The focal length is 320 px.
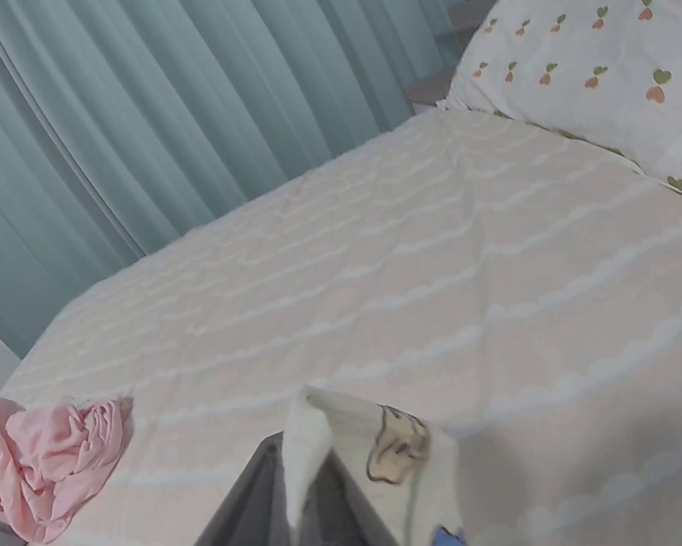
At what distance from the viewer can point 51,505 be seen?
0.236 metres

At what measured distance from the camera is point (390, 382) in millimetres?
266

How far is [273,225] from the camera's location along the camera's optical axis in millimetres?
681

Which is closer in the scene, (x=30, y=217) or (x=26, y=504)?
(x=26, y=504)

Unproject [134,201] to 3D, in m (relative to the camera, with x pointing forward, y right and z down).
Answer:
(1.205, -0.888, -0.311)

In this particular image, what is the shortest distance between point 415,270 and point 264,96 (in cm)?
102.0

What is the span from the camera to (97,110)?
976mm

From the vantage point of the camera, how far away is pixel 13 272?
131.2 centimetres

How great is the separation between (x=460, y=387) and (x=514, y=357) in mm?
46

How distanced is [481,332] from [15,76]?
5.871ft

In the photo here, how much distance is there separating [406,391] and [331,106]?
1.122 m

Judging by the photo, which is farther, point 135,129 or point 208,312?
point 135,129

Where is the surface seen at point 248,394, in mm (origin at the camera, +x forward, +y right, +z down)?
(316, -93, 128)

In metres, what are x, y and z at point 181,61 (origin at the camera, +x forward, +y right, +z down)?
(0.952, -0.555, -0.777)

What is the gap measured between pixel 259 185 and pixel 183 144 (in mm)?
350

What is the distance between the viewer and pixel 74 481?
0.841ft

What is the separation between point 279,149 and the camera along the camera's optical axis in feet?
3.879

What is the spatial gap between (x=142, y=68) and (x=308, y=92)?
64.2 cm

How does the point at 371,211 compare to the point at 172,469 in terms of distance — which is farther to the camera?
the point at 371,211

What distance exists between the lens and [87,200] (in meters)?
1.160

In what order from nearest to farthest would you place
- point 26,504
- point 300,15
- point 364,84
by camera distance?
point 26,504 → point 300,15 → point 364,84

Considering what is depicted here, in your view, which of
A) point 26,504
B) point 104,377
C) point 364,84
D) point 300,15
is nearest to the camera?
point 26,504

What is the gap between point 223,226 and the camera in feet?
2.875
